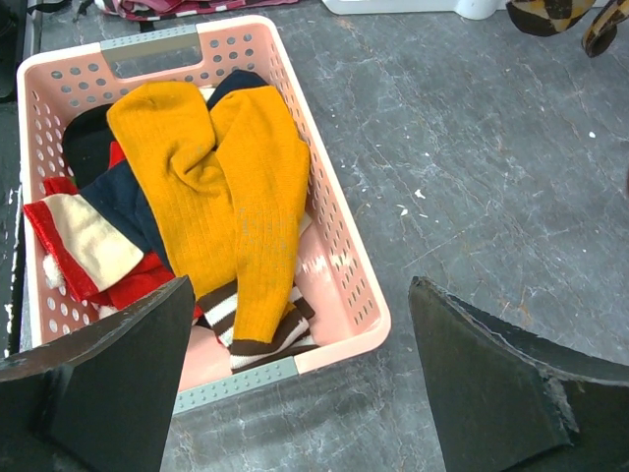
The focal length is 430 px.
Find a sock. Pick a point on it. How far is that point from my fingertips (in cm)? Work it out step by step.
Where the fingertips would meet: pixel (301, 285), depth ~ 15.0 cm
Sock: pixel (228, 192), depth ~ 33.7 cm
Ahead = object depth - fingertip depth = 33.7 - 15.0 = 18.7 cm
Right of the fingertips ~ -5.9 cm
Down from the fingertips ~ -5.3 cm
Distance = sqrt(ahead**2 + right**2 + down**2) = sqrt(18.7**2 + (-5.9)**2 + (-5.3)**2) = 20.3 cm
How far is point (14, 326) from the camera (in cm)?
33.3
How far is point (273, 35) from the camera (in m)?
0.358
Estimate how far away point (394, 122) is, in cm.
43.1
